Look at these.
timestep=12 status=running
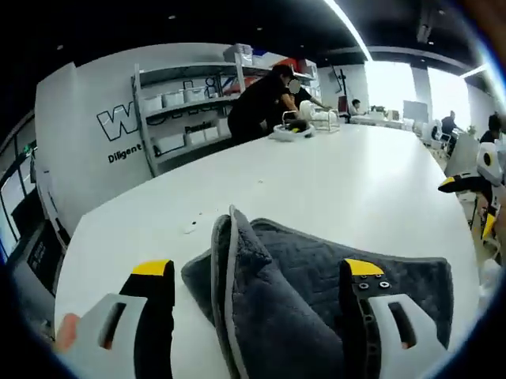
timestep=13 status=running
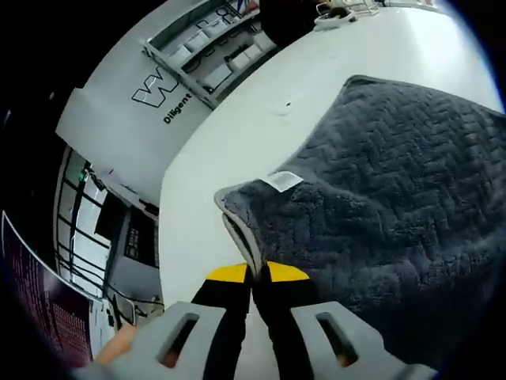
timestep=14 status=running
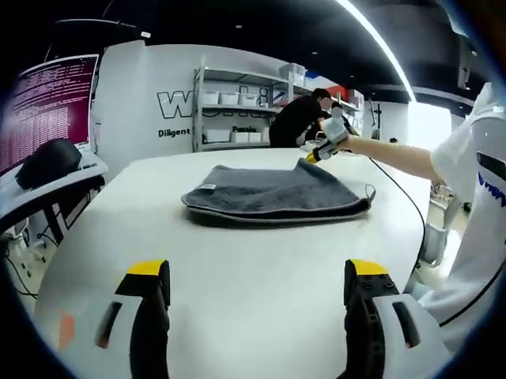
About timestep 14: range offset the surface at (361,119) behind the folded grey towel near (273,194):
3.94 m.
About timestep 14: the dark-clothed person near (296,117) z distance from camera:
1.76 m.
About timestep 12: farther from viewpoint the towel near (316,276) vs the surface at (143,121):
The surface at (143,121).
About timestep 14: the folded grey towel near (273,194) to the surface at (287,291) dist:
0.21 m.
